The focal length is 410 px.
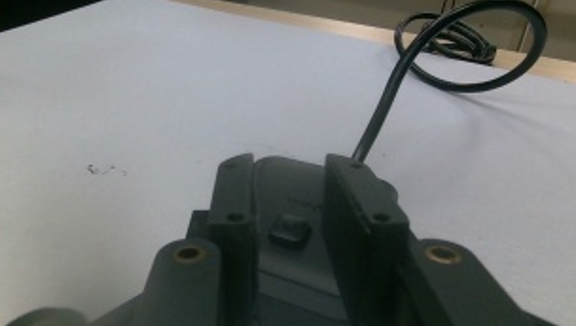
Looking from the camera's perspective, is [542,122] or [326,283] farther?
[542,122]

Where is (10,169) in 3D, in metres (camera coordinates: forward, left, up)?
(0.260, 0.186, -0.005)

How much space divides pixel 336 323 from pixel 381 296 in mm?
56

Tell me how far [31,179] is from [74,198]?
0.042 metres

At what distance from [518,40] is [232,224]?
1.563m

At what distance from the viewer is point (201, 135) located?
0.293m

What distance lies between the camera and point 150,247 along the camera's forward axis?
208 mm

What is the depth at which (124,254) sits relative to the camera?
8.01 inches

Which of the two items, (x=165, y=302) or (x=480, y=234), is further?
(x=480, y=234)

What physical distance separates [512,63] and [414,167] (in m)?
0.235

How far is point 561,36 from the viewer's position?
4.359ft

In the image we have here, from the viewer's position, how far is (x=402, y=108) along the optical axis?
1.058 ft

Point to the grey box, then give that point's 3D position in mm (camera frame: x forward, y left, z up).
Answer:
(298, 249), at (135, -3, -28)

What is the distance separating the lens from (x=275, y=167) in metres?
0.169

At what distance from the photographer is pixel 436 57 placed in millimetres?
398

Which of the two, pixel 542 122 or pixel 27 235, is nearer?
pixel 27 235

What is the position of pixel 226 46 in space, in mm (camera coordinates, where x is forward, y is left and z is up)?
(434, 66, 124)

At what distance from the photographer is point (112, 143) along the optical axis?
0.939 ft
